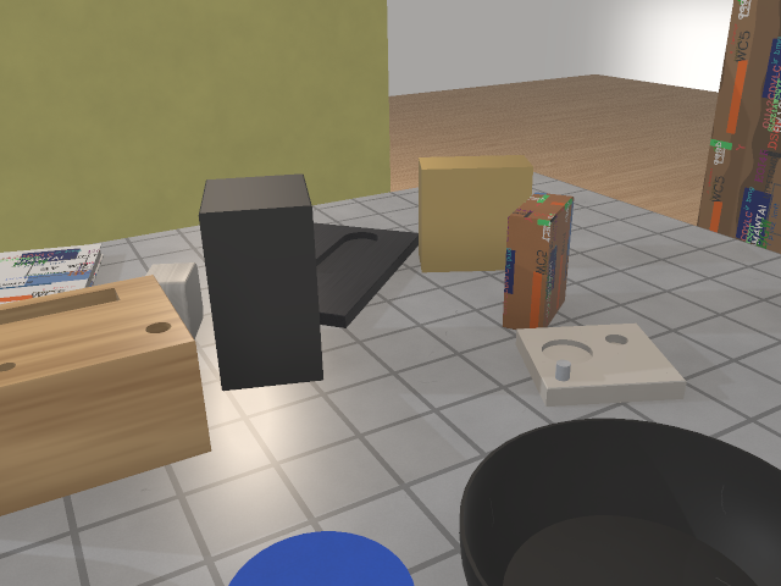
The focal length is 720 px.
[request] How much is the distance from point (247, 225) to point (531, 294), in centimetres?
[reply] 16.8 cm
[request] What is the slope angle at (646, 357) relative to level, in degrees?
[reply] 0°
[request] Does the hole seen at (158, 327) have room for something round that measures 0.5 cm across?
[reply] yep
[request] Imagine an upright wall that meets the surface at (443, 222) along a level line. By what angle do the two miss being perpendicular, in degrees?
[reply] 90°
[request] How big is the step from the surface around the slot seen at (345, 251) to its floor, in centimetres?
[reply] 0.6 cm
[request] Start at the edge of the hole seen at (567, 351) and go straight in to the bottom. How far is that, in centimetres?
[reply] 0.3 cm
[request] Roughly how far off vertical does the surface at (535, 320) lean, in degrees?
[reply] 0°
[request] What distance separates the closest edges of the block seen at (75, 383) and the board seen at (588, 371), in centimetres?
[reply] 15.8 cm
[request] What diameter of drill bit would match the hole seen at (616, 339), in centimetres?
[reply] 1.2 cm
